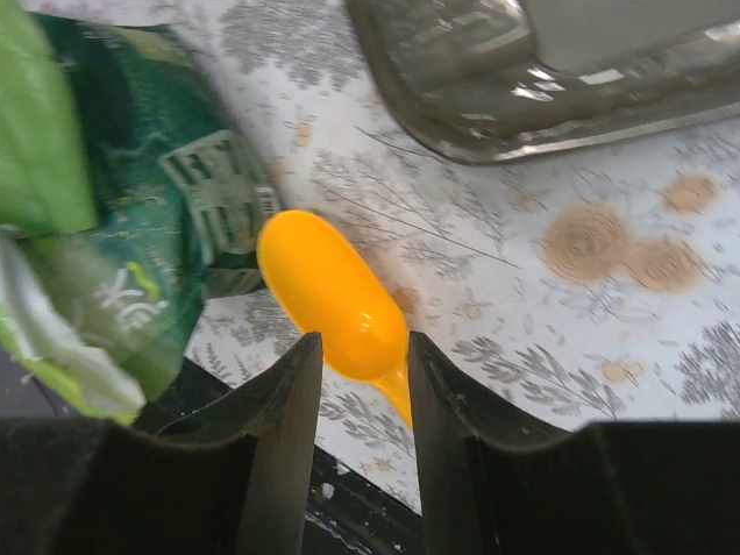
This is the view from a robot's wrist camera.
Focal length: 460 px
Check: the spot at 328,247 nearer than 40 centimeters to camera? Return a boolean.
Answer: True
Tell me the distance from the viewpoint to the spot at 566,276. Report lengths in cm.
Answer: 26.8 centimeters.
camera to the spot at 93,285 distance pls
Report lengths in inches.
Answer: 9.4 inches.
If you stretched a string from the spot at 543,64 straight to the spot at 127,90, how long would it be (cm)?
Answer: 21.8 centimeters.
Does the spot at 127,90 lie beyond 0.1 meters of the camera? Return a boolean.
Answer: True
